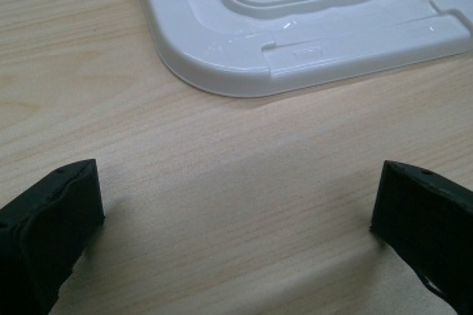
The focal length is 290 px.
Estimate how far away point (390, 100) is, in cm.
12.0
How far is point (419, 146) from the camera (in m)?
0.110
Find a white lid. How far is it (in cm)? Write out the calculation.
Position in the image: (300, 40)
Opposite edges: (157, 49), (472, 49)
Apparent span = 472 - 157 = 315 px
Actual span ~ 14.3 cm
Depth = focal length * actual span / apparent span = 290 * 14.3 / 315 = 13.2 cm
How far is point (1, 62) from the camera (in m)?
0.131
